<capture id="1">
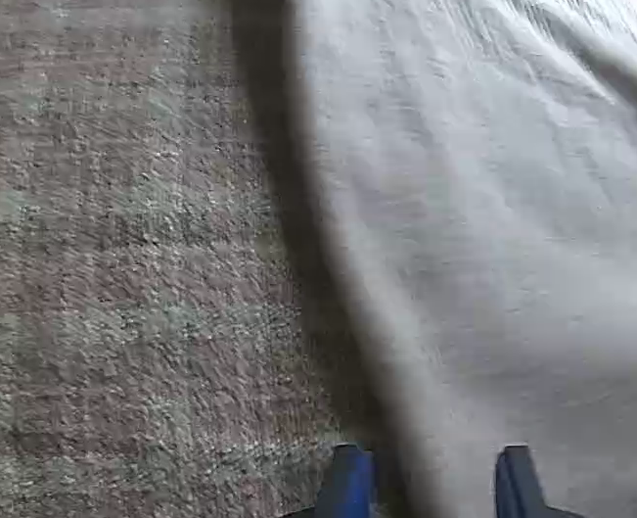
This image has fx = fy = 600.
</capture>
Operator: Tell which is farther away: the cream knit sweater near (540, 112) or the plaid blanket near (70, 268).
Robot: The cream knit sweater.
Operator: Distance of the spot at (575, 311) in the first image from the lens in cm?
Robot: Approximately 18 cm.
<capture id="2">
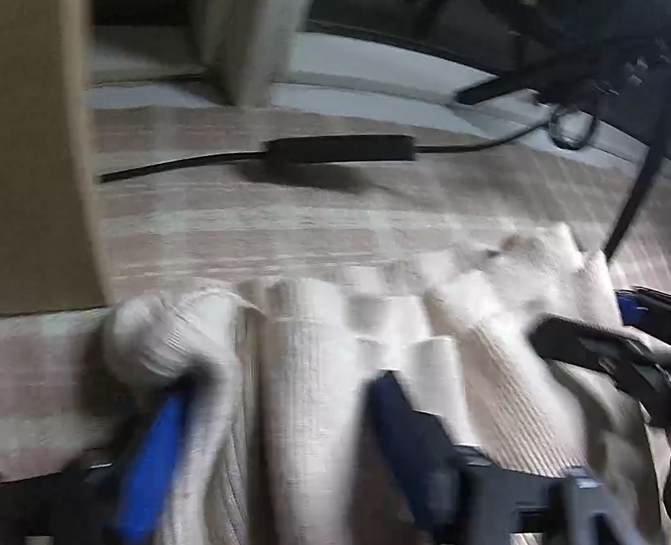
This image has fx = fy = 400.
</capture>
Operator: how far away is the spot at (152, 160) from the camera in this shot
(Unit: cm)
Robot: Approximately 18 cm.
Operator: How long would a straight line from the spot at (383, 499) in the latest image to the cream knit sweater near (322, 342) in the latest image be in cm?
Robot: Approximately 5 cm.
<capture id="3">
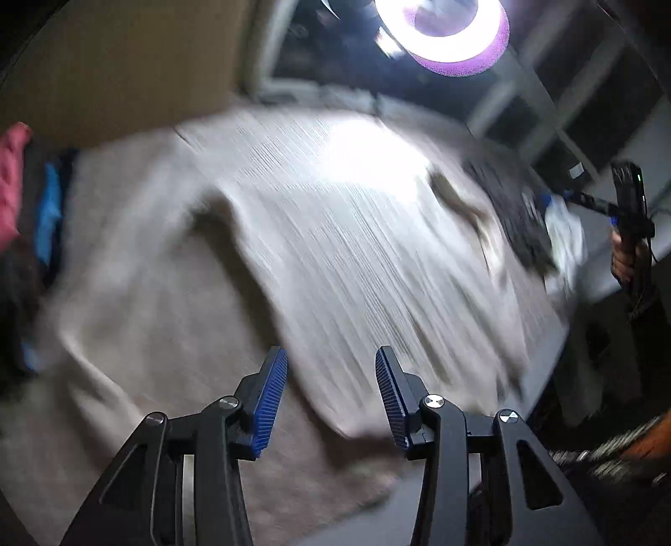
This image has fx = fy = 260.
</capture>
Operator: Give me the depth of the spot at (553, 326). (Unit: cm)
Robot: Approximately 36 cm.
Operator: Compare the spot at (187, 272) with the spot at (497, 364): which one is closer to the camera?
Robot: The spot at (187, 272).
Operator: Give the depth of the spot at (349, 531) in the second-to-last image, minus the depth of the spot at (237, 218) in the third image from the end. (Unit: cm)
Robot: -9 cm.
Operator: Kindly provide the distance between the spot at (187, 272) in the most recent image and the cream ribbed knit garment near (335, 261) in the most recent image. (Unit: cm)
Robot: Approximately 14 cm.
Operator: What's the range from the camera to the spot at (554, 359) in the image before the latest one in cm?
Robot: Approximately 16 cm.
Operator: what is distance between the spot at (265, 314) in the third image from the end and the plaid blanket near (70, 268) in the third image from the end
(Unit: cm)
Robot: Approximately 6 cm.
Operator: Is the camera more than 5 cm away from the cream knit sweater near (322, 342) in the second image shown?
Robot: Yes.
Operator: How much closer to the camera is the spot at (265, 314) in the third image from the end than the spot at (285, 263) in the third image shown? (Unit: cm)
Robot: 7 cm.
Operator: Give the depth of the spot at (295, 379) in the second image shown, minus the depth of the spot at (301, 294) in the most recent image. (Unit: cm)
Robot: -12 cm.
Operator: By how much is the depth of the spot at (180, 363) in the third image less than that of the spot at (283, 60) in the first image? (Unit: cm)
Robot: 4 cm.
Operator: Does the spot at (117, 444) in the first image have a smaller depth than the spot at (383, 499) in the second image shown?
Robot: No.
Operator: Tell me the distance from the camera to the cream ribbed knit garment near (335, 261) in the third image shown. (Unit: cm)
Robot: Approximately 25 cm.
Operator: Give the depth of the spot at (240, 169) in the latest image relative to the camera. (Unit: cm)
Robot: Approximately 28 cm.
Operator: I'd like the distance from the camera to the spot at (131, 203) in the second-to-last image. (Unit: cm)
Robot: Approximately 17 cm.
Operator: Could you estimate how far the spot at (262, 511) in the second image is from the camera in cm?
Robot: Approximately 9 cm.
